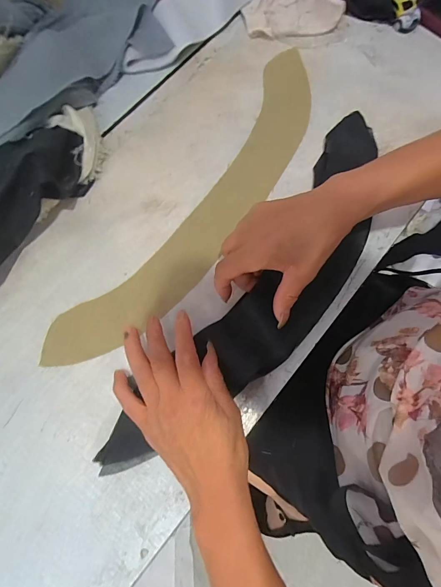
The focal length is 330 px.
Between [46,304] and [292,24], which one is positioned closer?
[46,304]

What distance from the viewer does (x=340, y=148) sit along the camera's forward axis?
0.368m

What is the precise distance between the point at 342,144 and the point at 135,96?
10.29 inches

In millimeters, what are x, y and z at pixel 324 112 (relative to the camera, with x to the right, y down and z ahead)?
(127, -222, 402)

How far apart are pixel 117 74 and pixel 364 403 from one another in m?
0.477

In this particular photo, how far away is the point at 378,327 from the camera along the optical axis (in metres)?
0.397

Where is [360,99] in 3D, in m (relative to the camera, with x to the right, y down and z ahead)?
(0.173, -0.240, 0.406)

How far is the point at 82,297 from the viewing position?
0.341 metres

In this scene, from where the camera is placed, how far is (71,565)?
283mm

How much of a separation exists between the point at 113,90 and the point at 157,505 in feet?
1.515

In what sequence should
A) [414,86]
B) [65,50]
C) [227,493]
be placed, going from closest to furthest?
[227,493] → [65,50] → [414,86]

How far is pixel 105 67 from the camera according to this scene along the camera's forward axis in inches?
15.30

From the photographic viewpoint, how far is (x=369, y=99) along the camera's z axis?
0.405 metres

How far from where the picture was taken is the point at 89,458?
30.2 centimetres

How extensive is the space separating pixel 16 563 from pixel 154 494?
0.418ft

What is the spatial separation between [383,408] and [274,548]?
536 mm

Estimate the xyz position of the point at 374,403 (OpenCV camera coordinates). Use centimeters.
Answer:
(15.3, 11.0, 32.8)

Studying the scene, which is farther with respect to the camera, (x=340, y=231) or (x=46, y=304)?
(x=46, y=304)

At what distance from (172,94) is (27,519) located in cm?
47.3

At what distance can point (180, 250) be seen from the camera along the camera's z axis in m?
0.352

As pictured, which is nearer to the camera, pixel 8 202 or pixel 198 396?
pixel 198 396

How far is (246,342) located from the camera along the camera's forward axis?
30.8 cm

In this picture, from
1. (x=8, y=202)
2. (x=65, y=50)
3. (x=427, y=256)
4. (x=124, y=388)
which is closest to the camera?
(x=124, y=388)
